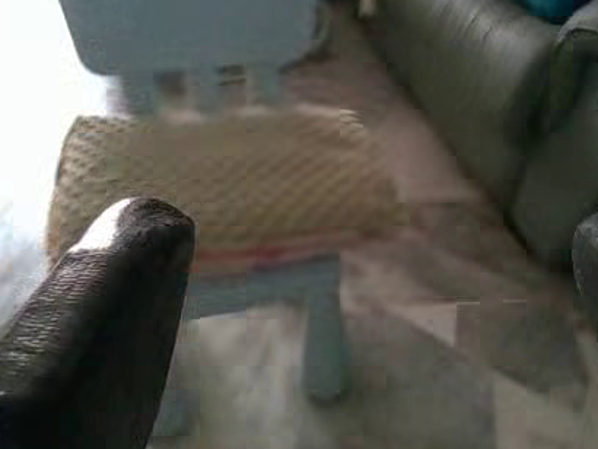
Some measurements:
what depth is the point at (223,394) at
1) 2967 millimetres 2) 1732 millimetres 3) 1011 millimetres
3)
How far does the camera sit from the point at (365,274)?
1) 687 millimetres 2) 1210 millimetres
2)
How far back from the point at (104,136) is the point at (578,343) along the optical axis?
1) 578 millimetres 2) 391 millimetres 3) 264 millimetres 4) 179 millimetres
3)
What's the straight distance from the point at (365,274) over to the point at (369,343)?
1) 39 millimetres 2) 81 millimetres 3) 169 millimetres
3)
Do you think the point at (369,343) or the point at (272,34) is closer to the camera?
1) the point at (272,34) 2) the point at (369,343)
1)
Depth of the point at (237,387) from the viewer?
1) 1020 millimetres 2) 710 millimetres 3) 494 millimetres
1)
